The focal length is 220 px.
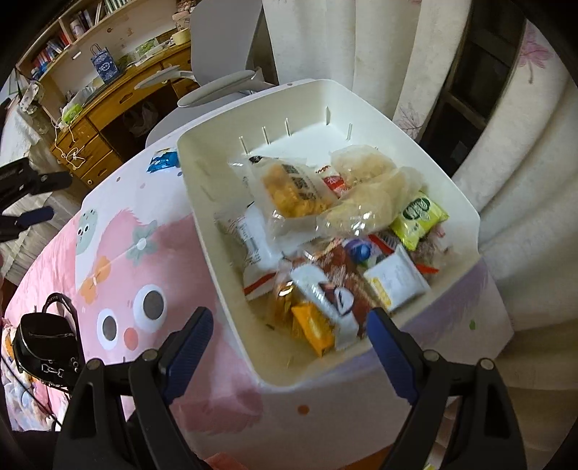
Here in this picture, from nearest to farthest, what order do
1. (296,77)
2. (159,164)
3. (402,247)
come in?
(402,247) < (159,164) < (296,77)

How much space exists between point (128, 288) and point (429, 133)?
679 mm

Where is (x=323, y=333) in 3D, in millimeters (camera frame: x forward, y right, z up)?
(186, 30, -75)

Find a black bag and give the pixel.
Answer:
(42, 343)

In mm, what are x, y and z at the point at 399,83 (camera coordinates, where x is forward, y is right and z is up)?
(246, 173, 263)

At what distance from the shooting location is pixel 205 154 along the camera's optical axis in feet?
0.956

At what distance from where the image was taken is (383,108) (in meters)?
0.303

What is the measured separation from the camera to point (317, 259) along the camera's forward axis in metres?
0.196

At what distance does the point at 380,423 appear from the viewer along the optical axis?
17.8cm

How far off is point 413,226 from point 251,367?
0.190 m

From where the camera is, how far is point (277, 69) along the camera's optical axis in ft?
1.598

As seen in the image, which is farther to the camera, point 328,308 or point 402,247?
point 402,247

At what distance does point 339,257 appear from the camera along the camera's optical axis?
0.190 metres

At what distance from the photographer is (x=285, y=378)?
15.0 cm

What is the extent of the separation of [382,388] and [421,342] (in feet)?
0.228

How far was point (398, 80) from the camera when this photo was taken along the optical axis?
243mm

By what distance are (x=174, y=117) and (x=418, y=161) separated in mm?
980
